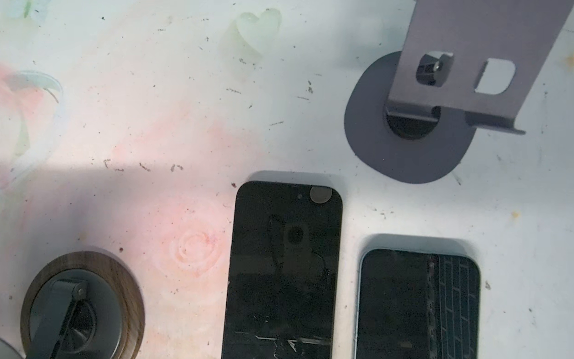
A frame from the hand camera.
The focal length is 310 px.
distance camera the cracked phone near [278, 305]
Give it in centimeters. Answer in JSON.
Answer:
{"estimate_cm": 20.2}
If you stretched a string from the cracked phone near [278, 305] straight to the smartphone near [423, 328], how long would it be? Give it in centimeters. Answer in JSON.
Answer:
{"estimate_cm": 9.1}
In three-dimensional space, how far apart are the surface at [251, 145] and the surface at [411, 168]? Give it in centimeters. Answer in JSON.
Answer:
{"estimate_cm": 11.1}
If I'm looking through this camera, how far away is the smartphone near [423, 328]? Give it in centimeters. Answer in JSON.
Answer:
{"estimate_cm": 20.1}
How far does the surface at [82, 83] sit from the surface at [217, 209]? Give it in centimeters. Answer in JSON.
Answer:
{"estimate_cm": 14.8}
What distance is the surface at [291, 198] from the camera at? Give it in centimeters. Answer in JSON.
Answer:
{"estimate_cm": 21.4}
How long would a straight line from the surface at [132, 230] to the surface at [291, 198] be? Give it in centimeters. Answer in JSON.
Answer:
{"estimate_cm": 12.0}
